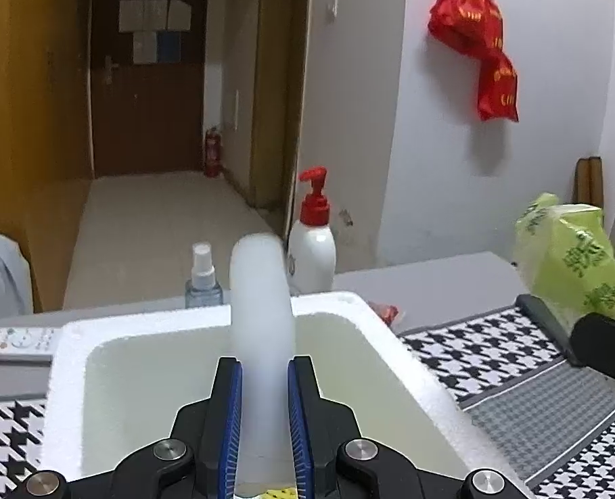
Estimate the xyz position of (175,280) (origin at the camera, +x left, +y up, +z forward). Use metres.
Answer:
(0.660, -0.154, 2.019)

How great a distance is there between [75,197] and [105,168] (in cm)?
128.6

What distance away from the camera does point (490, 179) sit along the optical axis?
5.631 feet

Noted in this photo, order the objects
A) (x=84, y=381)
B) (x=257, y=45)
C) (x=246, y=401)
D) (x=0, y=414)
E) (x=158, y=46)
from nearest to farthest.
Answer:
(x=246, y=401), (x=84, y=381), (x=0, y=414), (x=257, y=45), (x=158, y=46)

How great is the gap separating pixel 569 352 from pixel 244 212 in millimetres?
2623

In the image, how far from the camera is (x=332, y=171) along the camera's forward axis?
1877 millimetres

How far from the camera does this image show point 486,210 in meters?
1.777

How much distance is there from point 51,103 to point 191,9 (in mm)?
2147

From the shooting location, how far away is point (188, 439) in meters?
0.083

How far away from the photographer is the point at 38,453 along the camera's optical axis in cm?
26.7

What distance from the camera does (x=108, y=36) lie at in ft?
9.750

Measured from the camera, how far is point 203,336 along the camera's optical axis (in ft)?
0.691

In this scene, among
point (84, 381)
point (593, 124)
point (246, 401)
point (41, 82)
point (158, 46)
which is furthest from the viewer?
point (158, 46)

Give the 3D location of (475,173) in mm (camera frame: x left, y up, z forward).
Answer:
(-720, 324, 1662)

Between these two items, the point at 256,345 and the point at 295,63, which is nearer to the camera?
the point at 256,345

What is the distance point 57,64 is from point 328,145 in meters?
1.443

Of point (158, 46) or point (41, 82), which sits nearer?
point (41, 82)

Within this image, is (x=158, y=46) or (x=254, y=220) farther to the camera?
(x=158, y=46)

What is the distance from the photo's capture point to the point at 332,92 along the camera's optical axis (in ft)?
5.858

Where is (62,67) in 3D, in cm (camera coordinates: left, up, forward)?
(129.6, 100.8, 182.0)

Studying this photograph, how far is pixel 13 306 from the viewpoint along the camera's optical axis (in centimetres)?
103.1

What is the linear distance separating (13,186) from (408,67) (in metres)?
1.379

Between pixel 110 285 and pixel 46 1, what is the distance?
1.408m
